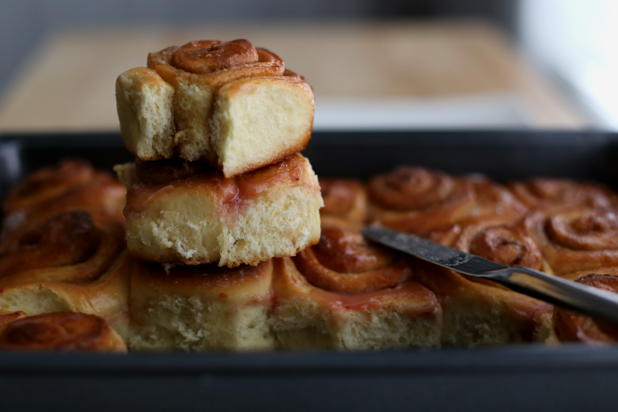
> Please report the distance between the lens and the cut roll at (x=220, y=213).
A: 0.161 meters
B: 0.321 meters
B
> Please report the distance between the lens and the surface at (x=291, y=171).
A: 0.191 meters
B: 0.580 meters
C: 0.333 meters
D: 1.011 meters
C
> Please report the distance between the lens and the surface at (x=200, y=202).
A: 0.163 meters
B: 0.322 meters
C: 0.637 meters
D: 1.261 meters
B
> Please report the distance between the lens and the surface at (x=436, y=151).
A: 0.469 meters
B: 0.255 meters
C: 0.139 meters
A
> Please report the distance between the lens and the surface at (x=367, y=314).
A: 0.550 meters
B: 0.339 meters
B
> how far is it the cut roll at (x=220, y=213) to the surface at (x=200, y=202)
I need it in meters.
0.008 meters
